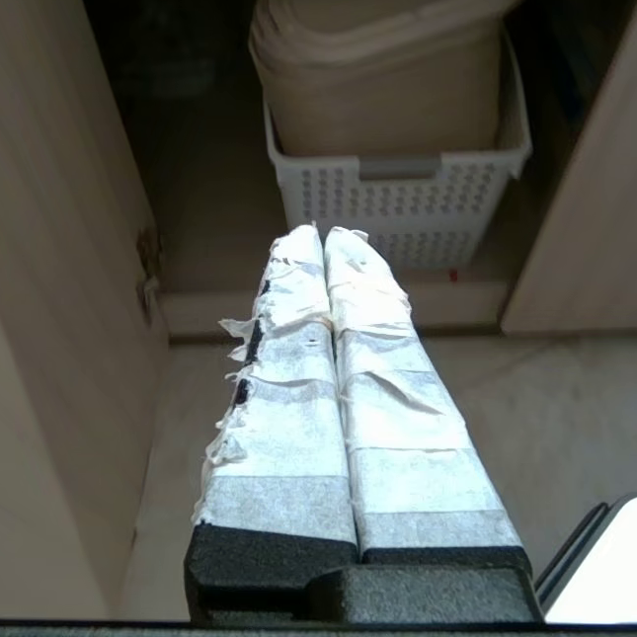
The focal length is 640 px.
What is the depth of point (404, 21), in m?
0.538
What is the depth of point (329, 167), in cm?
62.7
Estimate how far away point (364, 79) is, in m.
0.570
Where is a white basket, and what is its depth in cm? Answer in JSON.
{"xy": [419, 200], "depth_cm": 67.1}
